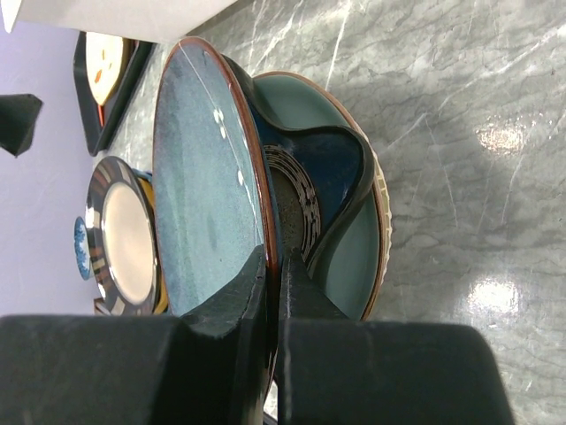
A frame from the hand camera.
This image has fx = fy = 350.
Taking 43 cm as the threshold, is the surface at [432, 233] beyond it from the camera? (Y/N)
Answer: N.
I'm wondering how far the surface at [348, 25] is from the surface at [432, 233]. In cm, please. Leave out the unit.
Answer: 15.4
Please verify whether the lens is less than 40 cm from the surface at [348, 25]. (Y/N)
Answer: Y.
